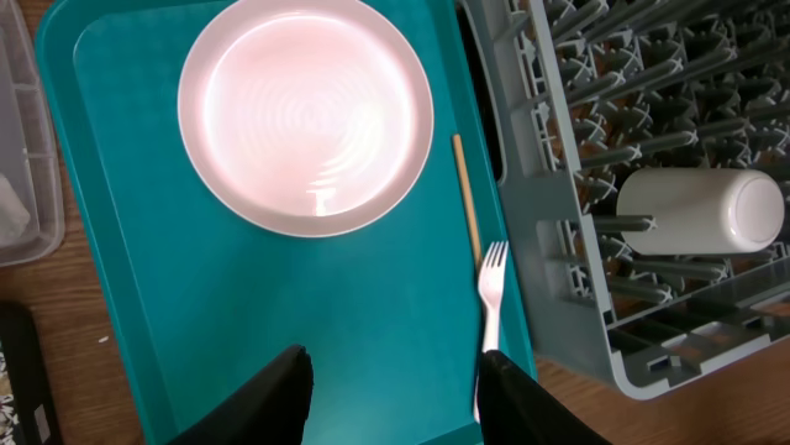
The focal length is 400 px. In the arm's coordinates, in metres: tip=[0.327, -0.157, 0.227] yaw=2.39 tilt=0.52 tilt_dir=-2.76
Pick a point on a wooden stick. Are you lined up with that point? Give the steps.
Wooden stick: pixel (457, 136)
Spot straight below the gripper: (324, 269)
Offset right in the image ≈ 0.108 m
Offset up in the image ≈ 0.111 m
Image right, in the arm's axes = (cos(yaw), sin(yaw)) = (cos(2.39), sin(2.39)) = (-0.731, 0.683)
Image up, in the arm's axes = (-sin(yaw), cos(yaw)) = (-0.683, -0.731)
Move = offset right * image right + offset up * image up = 0.108 * (-0.731, 0.683) + 0.111 * (-0.683, -0.731) = (-0.155, -0.007) m
New position = tip + move = (0.327, -0.157) + (-0.155, -0.007) = (0.172, -0.164) m
Distance to move = sqrt((-0.155)^2 + (-0.007)^2) = 0.155 m
Lined up (within 0.02 m)? 0.155 >= 0.02, so no
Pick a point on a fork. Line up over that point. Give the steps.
Fork: pixel (491, 267)
Spot straight below the gripper: (324, 269)
Offset right in the image ≈ 0.136 m
Offset up in the image ≈ 0.001 m
Image right, in the arm's axes = (cos(yaw), sin(yaw)) = (cos(2.39), sin(2.39)) = (-0.731, 0.683)
Image up, in the arm's axes = (-sin(yaw), cos(yaw)) = (-0.683, -0.731)
Move = offset right * image right + offset up * image up = 0.136 * (-0.731, 0.683) + 0.001 * (-0.683, -0.731) = (-0.100, 0.092) m
New position = tip + move = (0.327, -0.157) + (-0.100, 0.092) = (0.227, -0.065) m
Distance to move = sqrt((-0.100)^2 + 0.092^2) = 0.136 m
Already lined up (within 0.02 m)? 0.136 >= 0.02, so no
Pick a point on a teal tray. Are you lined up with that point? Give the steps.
Teal tray: pixel (226, 291)
Spot straight below the gripper: (324, 269)
Offset right in the image ≈ -0.074 m
Offset up in the image ≈ -0.016 m
Image right, in the arm's axes = (cos(yaw), sin(yaw)) = (cos(2.39), sin(2.39)) = (-0.731, 0.683)
Image up, in the arm's axes = (-sin(yaw), cos(yaw)) = (-0.683, -0.731)
Move = offset right * image right + offset up * image up = -0.074 * (-0.731, 0.683) + (-0.016) * (-0.683, -0.731) = (0.065, -0.039) m
New position = tip + move = (0.327, -0.157) + (0.065, -0.039) = (0.392, -0.196) m
Distance to move = sqrt(0.065^2 + (-0.039)^2) = 0.076 m
Lined up (within 0.02 m)? 0.076 >= 0.02, so no
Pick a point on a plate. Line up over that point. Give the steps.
Plate: pixel (305, 104)
Spot straight below the gripper: (324, 269)
Offset right in the image ≈ -0.018 m
Offset up in the image ≈ 0.129 m
Image right, in the arm's axes = (cos(yaw), sin(yaw)) = (cos(2.39), sin(2.39)) = (-0.731, 0.683)
Image up, in the arm's axes = (-sin(yaw), cos(yaw)) = (-0.683, -0.731)
Move = offset right * image right + offset up * image up = -0.018 * (-0.731, 0.683) + 0.129 * (-0.683, -0.731) = (-0.075, -0.107) m
New position = tip + move = (0.327, -0.157) + (-0.075, -0.107) = (0.252, -0.264) m
Distance to move = sqrt((-0.075)^2 + (-0.107)^2) = 0.131 m
Already lined up (within 0.02 m)? 0.131 >= 0.02, so no
